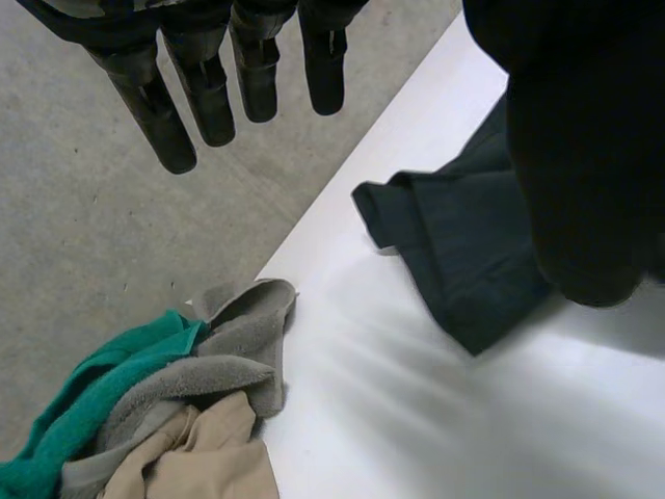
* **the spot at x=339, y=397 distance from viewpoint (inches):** 13.2
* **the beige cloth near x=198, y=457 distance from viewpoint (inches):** 11.9
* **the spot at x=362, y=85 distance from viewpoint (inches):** 30.1
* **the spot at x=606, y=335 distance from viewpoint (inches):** 8.5
